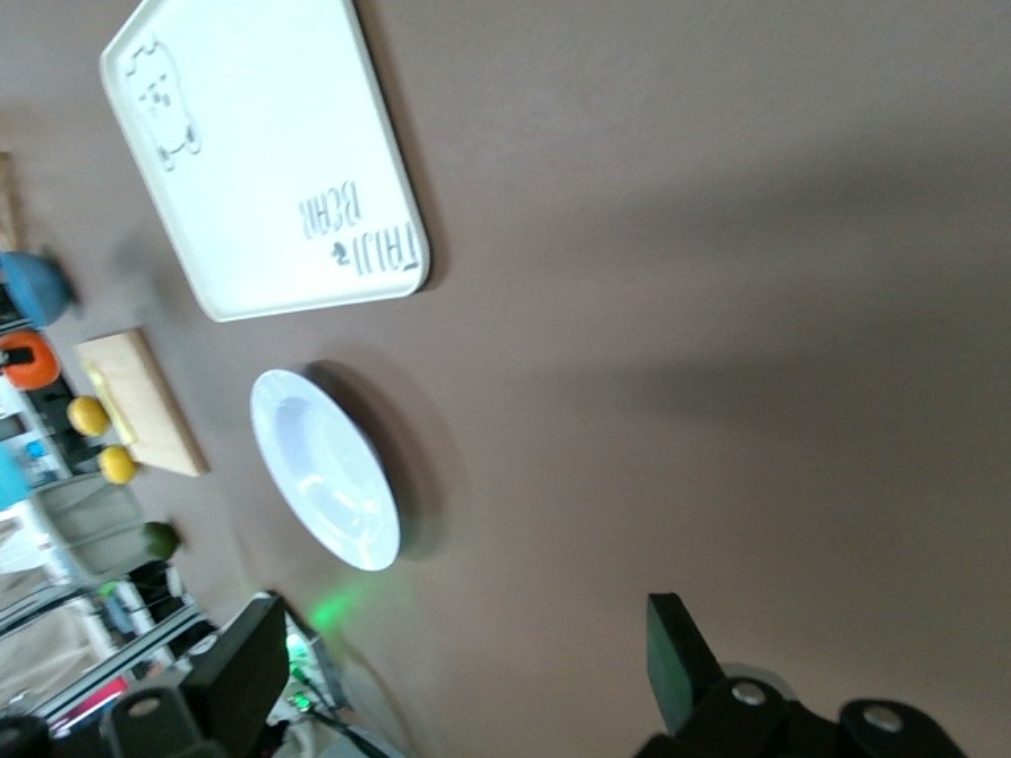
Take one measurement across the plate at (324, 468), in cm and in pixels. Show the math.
Actual size ≈ 21.4 cm
Edges: (262, 374), (389, 564)
Apparent size = √((389 − 262)² + (564 − 374)²) = 229 px
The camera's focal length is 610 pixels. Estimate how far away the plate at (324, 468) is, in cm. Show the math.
Depth = focal length × actual size ÷ apparent size = 610 × 21.4 ÷ 229 = 57.0 cm
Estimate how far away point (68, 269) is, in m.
0.982
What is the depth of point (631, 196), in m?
0.299
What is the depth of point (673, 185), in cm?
28.4
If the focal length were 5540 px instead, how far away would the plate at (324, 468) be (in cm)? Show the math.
Depth = focal length × actual size ÷ apparent size = 5540 × 21.4 ÷ 229 = 517.7 cm
